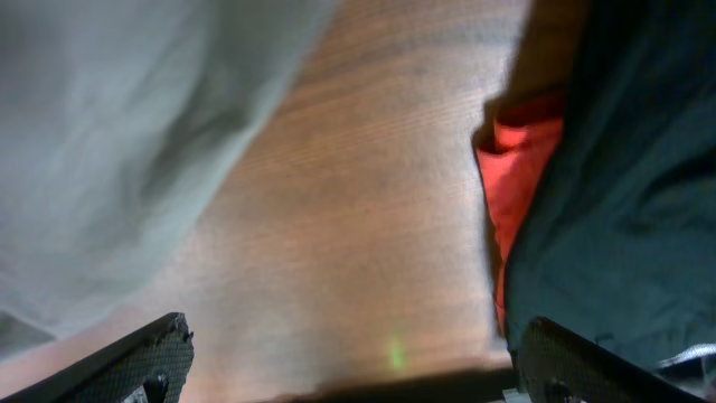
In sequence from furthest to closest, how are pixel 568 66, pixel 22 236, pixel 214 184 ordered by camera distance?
pixel 22 236 > pixel 214 184 > pixel 568 66

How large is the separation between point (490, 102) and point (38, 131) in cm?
22.0

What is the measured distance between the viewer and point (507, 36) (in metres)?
0.15

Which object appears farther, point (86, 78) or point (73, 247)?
point (73, 247)

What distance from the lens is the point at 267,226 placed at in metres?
0.22

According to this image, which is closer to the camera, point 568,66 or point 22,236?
point 568,66

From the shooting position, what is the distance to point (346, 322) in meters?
0.29

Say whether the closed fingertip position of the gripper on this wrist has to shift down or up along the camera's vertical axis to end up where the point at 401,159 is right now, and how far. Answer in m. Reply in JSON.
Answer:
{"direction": "up", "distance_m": 0.056}

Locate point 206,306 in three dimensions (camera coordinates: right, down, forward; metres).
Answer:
(-0.111, 0.079, 0.270)

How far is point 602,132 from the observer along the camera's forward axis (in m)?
0.15

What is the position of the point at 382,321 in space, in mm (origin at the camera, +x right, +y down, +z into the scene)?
(22, 98, 291)

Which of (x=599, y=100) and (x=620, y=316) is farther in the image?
(x=620, y=316)

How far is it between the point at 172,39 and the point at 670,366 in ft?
1.45

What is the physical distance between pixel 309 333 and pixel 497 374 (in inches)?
7.93

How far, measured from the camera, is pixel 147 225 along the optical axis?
0.713ft

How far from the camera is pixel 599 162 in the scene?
0.15m

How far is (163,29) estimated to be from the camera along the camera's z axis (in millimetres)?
148

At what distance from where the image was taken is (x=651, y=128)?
138mm

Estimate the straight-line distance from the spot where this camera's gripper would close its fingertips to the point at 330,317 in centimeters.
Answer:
20.0

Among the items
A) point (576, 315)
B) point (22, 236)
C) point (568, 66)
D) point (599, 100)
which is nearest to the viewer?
point (599, 100)

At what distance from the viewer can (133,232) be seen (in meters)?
0.22

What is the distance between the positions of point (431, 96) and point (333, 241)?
0.353 feet

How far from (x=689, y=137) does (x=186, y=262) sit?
0.887 feet

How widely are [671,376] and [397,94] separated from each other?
362 mm

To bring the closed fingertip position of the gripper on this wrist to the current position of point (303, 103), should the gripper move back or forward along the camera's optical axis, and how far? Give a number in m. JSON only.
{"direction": "forward", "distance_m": 0.076}

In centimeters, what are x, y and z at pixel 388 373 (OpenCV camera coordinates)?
(3.3, 16.7, 35.0)

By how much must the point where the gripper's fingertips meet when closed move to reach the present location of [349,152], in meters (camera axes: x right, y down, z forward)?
(-0.002, -0.059, 0.094)
